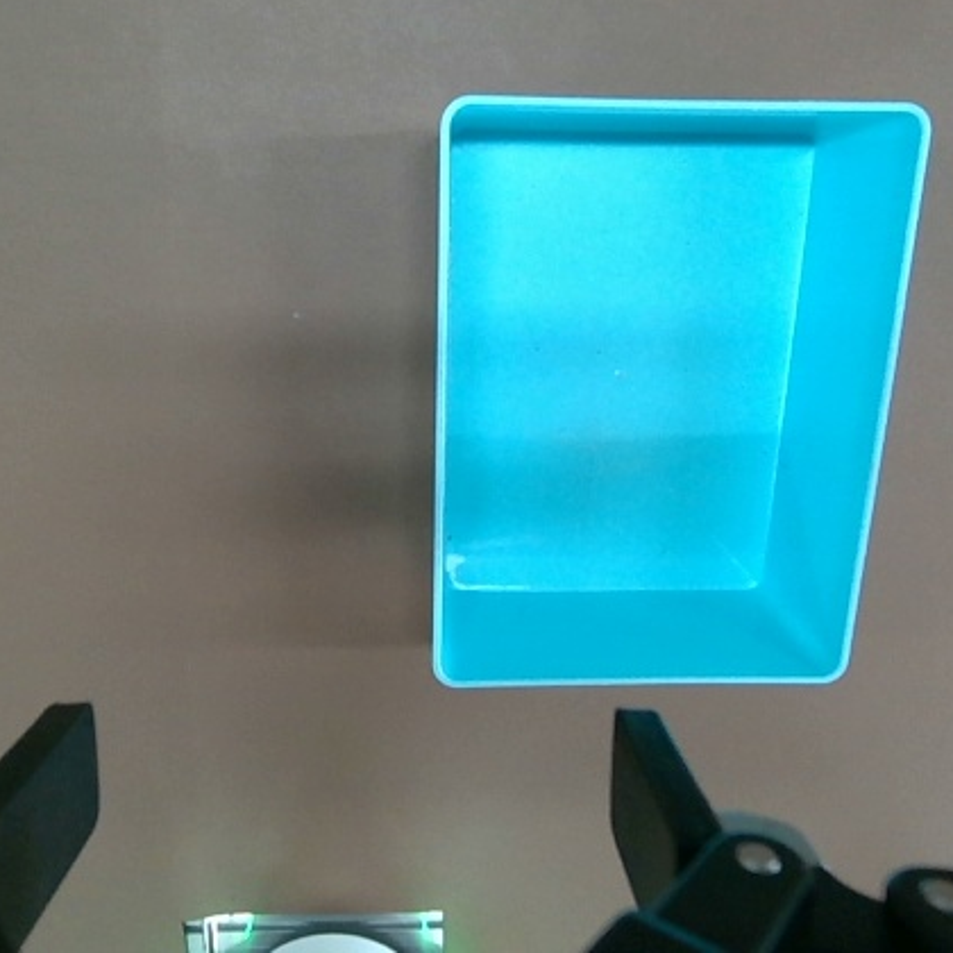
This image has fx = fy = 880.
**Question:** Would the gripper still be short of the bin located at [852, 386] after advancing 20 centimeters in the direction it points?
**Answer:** Yes

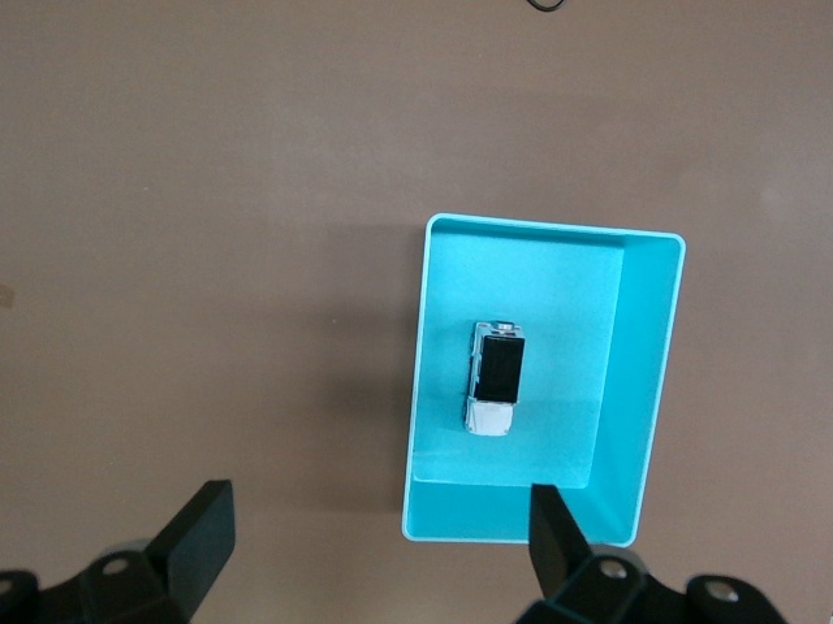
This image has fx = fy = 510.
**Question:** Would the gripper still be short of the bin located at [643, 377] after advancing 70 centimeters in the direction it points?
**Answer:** No

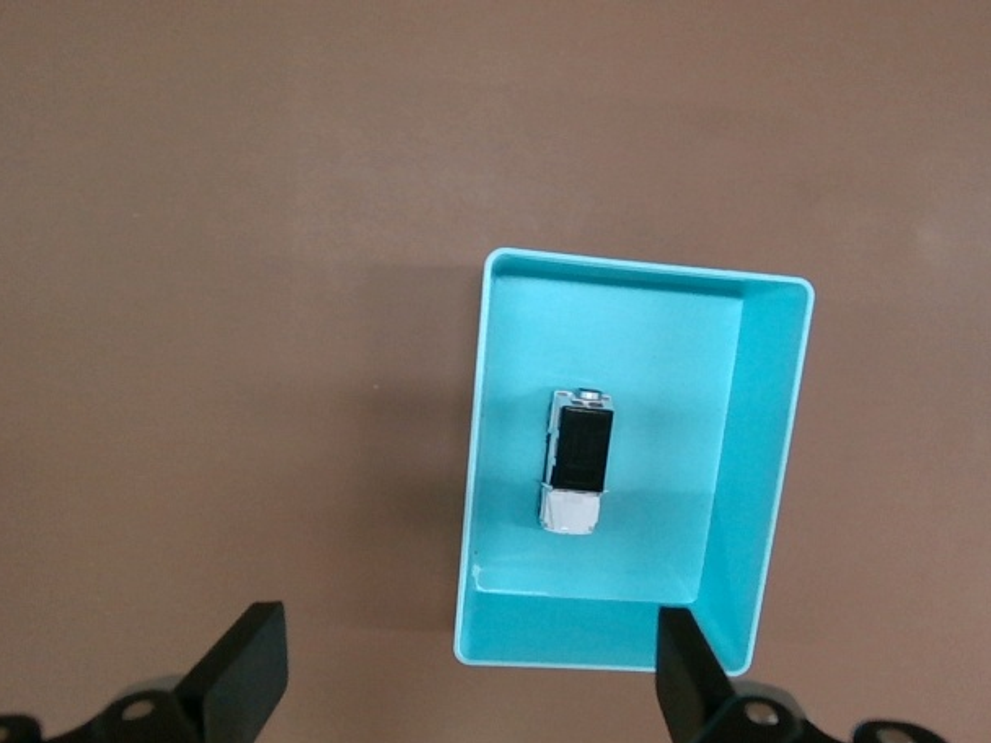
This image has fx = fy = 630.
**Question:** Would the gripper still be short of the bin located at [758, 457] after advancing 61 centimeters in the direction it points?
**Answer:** No

